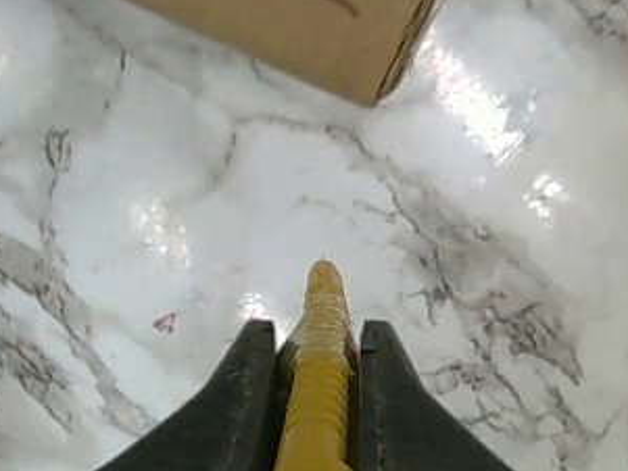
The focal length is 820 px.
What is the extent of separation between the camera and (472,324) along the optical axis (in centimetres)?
29.5

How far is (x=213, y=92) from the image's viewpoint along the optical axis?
0.26 metres

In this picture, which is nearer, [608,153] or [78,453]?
[608,153]

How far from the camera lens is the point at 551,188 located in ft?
0.92

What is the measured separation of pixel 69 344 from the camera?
0.29 meters

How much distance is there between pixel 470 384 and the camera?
303 millimetres

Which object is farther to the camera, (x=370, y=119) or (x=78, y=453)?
(x=78, y=453)

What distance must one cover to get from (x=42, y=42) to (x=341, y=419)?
0.640ft

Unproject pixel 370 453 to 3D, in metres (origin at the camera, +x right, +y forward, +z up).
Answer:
(0.006, 0.087, -0.023)

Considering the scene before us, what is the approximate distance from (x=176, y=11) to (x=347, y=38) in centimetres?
3.9

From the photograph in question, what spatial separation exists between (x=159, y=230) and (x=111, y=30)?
0.217ft

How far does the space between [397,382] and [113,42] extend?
0.18 m

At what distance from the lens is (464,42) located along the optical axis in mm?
265

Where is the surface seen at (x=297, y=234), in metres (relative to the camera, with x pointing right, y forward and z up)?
(-0.005, 0.281, 0.000)

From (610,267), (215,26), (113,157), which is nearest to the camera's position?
(215,26)

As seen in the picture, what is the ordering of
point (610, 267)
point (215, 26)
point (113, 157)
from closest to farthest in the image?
point (215, 26), point (113, 157), point (610, 267)

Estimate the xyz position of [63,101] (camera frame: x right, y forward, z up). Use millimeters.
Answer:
(-79, 262, 42)

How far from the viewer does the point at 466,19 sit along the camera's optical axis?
0.861 feet

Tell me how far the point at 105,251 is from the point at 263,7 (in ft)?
0.40

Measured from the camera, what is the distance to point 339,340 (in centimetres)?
13.3

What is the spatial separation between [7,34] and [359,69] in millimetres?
124

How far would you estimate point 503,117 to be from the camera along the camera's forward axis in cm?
27.3
